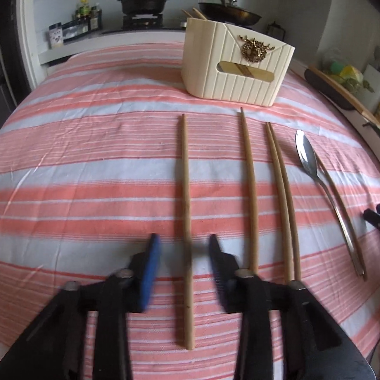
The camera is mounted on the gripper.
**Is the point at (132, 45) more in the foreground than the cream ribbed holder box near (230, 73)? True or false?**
False

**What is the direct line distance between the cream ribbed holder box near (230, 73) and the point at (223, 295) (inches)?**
That's roughly 10.3 in.

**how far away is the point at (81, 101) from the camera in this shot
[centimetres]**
Around 21.5 cm.

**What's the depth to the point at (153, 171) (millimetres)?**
About 158 mm.

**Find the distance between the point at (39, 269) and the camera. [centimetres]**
I'd say 9.2 cm.

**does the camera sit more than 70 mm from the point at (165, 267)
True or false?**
True

